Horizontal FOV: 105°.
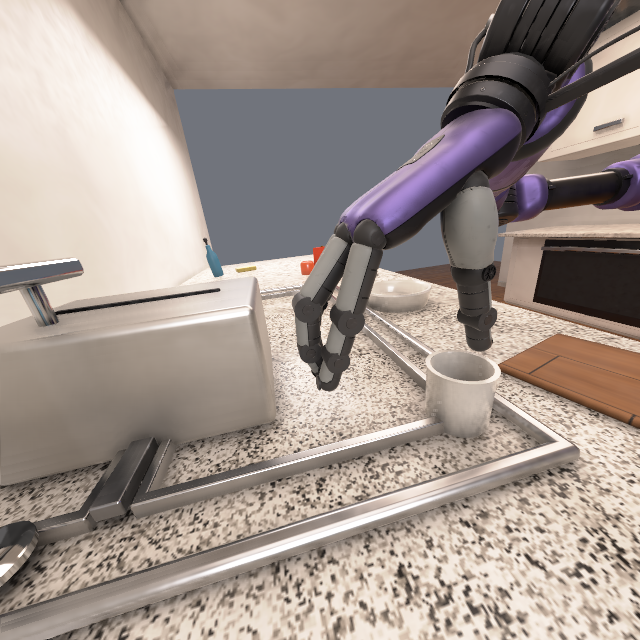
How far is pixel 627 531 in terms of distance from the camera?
21.4cm

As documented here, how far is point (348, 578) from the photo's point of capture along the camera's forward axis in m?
0.204

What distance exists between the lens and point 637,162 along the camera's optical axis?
0.580 meters

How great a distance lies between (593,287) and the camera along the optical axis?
2.412 meters

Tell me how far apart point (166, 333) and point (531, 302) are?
12.781 feet

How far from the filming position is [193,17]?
1.738 m

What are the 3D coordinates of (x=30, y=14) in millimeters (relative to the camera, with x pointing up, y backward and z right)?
(1021, -823, -967)

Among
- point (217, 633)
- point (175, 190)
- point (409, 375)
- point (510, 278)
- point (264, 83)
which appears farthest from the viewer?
point (510, 278)

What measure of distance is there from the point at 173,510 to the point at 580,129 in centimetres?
398.8

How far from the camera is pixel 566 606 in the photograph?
0.583 feet

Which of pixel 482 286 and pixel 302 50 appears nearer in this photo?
pixel 482 286

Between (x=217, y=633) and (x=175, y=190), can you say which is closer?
(x=217, y=633)

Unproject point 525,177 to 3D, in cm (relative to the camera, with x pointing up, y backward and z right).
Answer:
(34.9, -60.4, 50.4)

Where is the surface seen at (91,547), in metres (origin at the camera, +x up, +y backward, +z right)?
(-0.226, -0.244, -0.227)

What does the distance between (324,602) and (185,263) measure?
217.2cm

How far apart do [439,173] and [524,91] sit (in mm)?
109

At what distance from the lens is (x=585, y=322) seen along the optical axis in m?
2.530

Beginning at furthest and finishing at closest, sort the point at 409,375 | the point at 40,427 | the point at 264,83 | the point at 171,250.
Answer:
the point at 264,83
the point at 171,250
the point at 409,375
the point at 40,427

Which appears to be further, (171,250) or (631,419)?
(171,250)

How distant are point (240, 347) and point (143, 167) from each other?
1.794 metres

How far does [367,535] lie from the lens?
23.0 cm

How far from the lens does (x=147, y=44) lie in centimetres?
192.8

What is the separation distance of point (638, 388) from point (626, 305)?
9.710 feet
